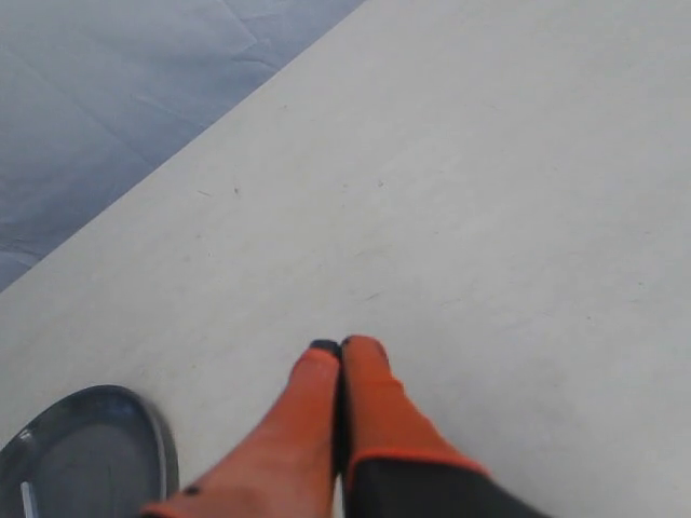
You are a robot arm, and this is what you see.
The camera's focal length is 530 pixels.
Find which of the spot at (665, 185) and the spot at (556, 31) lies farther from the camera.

The spot at (556, 31) is the farther one.

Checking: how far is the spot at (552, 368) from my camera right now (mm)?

Maybe 257 mm.

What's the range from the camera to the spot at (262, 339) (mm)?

Around 379 mm.

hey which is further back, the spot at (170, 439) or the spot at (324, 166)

the spot at (324, 166)

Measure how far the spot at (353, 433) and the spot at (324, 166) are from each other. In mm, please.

They're about 396 mm apart.

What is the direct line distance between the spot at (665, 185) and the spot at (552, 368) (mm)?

About 116 mm, straight-line.

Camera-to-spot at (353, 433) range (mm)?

85 mm.

